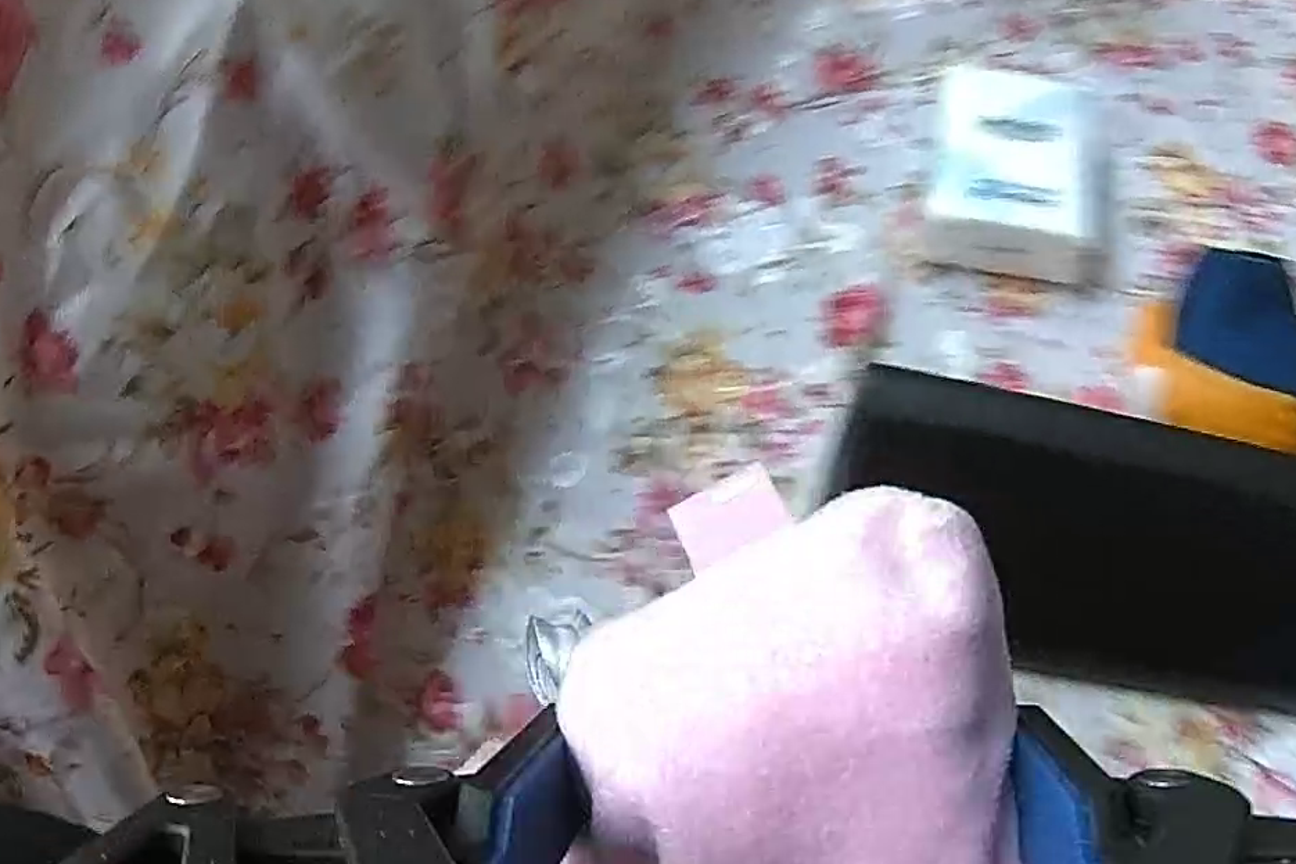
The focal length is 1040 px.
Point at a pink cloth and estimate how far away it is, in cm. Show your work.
Location: (808, 760)
Edges: (565, 742), (1013, 744)
Apparent size = √((1013 - 565)² + (744 - 742)²) = 448 px
Physical size ≈ 5.3 cm
Distance = focal length × physical size / apparent size = 1040 × 5.3 / 448 = 12.3 cm
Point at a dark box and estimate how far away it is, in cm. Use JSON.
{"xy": [1138, 538], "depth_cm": 23.6}
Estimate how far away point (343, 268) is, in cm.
22.2
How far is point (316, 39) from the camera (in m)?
0.199
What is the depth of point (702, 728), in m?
0.117
